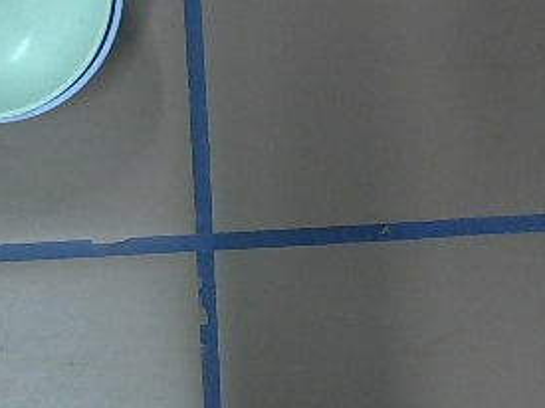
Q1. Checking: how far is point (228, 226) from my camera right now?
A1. 20.5 inches

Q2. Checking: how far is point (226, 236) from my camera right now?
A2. 20.5 inches

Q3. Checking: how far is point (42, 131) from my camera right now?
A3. 20.1 inches

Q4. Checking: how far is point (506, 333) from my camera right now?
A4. 21.1 inches

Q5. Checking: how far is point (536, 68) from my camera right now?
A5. 21.2 inches

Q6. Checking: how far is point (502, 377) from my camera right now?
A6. 21.1 inches

